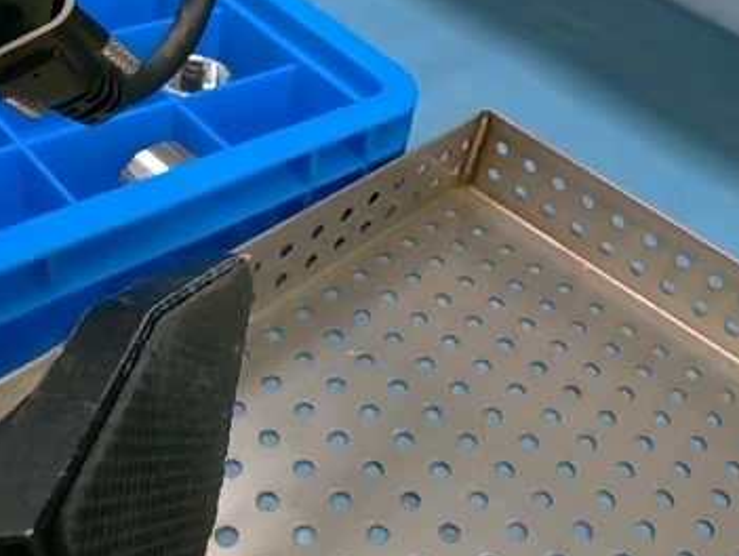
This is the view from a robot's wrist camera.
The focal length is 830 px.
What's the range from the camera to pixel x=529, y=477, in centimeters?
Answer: Looks like 27 cm.
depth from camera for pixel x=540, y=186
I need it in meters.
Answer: 0.35 m, roughly.
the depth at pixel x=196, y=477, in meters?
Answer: The depth is 0.08 m.
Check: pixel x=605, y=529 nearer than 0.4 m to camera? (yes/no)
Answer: Yes
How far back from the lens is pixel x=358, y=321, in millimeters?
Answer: It's 303 mm away.
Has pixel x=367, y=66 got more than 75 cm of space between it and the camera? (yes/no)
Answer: No
